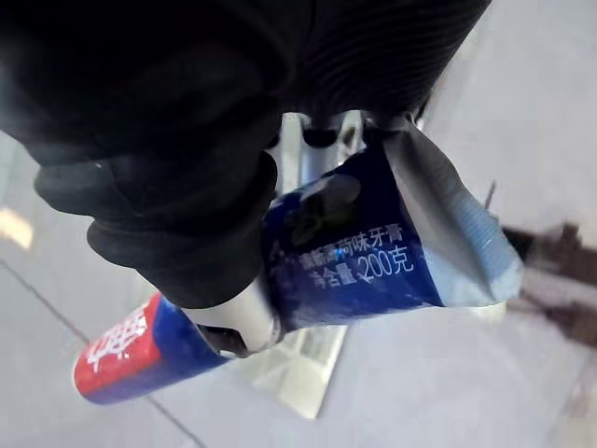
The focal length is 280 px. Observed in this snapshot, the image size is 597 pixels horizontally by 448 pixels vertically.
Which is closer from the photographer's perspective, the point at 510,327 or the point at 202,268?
the point at 202,268

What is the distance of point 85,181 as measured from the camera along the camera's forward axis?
54 millimetres

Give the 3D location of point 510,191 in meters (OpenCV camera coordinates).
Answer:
(0.319, -0.060, 0.411)

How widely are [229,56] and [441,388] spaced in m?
0.518

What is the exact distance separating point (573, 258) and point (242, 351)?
469 millimetres

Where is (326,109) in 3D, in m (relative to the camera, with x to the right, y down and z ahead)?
(0.010, -0.038, 0.086)

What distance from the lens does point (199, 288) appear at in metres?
0.078

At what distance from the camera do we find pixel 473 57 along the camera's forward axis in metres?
0.460

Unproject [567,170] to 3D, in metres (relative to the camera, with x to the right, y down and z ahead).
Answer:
(0.376, -0.085, 0.379)

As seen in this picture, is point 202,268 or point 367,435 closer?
point 202,268

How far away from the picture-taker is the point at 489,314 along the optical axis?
404 mm

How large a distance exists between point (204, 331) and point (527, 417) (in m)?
0.486

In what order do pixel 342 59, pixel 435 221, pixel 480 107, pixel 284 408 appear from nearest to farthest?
1. pixel 342 59
2. pixel 435 221
3. pixel 480 107
4. pixel 284 408

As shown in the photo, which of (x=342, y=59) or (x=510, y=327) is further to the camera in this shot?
(x=510, y=327)

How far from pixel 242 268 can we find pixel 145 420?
806mm

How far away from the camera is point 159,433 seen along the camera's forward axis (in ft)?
2.124

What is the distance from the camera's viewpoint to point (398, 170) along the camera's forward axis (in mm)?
84

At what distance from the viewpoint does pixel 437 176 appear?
3.41 inches

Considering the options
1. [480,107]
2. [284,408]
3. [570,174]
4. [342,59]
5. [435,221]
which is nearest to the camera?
[342,59]

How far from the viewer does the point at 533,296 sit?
38.2cm

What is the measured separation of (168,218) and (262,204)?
23 mm

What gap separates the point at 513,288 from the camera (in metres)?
0.084

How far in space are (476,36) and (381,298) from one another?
1.862 feet
